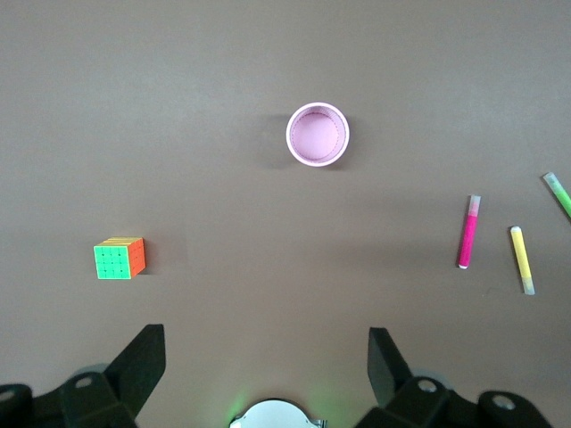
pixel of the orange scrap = orange scrap not found
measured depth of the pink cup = 22.8 inches
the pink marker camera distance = 23.8 inches
